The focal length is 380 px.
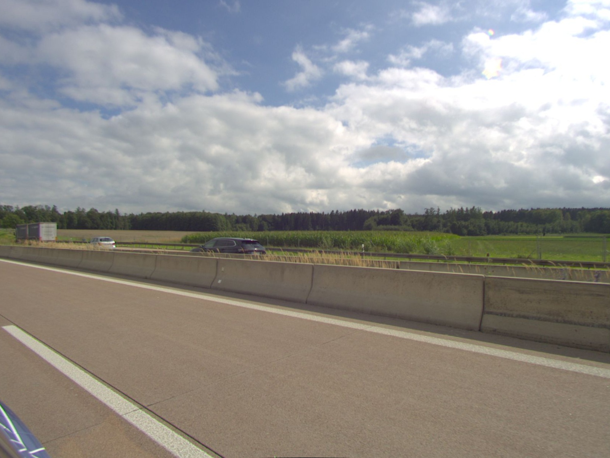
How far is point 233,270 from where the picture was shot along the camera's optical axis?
9.91 m

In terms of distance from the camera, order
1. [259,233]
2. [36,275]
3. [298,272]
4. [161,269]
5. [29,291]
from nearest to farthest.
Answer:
[298,272] → [29,291] → [161,269] → [36,275] → [259,233]

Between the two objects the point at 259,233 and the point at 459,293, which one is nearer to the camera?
the point at 459,293

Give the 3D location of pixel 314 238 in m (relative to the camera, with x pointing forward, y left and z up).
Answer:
(54.24, -1.42, -1.28)

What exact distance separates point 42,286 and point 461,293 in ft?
38.2

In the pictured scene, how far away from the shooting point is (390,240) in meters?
46.4

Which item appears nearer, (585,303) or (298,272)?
(585,303)

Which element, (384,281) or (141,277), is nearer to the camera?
(384,281)

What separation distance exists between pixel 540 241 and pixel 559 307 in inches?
1156

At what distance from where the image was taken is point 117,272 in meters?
14.4

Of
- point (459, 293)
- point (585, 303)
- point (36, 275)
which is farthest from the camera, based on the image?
point (36, 275)

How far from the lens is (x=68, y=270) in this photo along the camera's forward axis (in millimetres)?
16807

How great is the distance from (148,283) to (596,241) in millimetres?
30936

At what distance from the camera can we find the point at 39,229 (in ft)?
214

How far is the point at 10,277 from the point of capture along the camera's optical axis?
1398 centimetres

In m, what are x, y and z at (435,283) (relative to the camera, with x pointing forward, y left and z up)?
(6.33, -2.19, -0.88)

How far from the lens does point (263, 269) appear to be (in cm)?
919

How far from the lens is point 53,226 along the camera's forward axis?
6493cm

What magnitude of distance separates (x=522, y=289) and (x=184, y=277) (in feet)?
29.2

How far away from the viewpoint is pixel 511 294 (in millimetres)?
5546

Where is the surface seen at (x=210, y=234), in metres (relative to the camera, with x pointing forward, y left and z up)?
(74.44, 18.45, -1.08)

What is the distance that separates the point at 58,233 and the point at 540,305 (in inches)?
2970

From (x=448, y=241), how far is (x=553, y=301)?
30.4 meters
